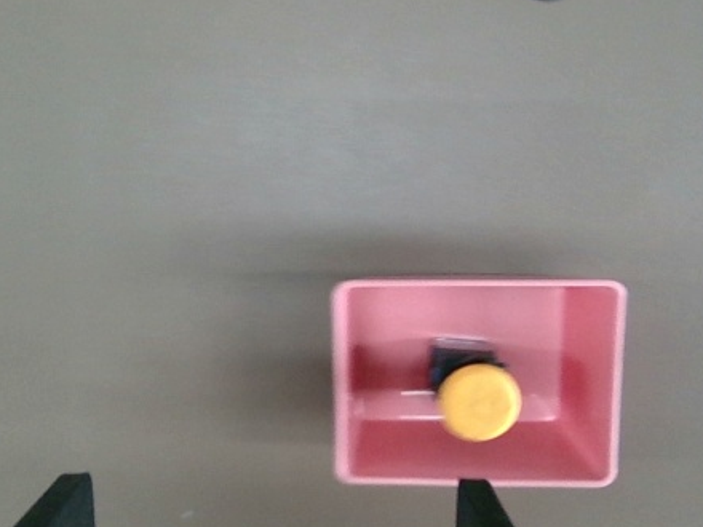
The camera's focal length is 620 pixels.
Still short of the pink box at (553, 331) after the jaws advance 0.3 m straight ahead? (yes/no)
no

Robot, how far forward along the approach axis is the yellow button at (480, 395) from your fingertips, in meters? Digits only.
0.138

Estimate how far the yellow button at (480, 395) sits to the left or right of the gripper tips. [meters]
0.090 to the right

right shift needed to reach the pink box at (553, 331)? (yes/no)
yes

